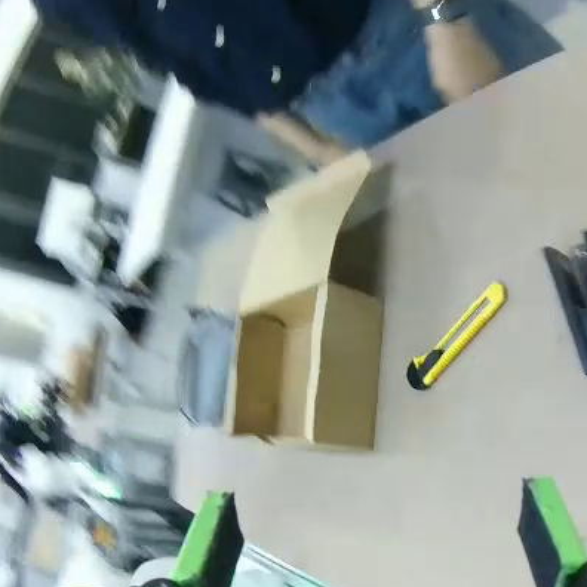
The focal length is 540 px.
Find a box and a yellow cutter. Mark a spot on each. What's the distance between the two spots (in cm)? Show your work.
Box: pixel (335, 328), depth ≈ 60.0 cm
Yellow cutter: pixel (424, 369), depth ≈ 55.6 cm
Gap in the image plane ≈ 10.4 cm
Depth gap = 60.0 − 55.6 = 4.4 cm
Distance = √(gap in the image plane² + depth gap²) = √(10.4² + 4.4²) = 11.3 cm
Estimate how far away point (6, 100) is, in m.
4.813
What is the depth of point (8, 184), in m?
4.950
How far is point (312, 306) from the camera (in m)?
0.713
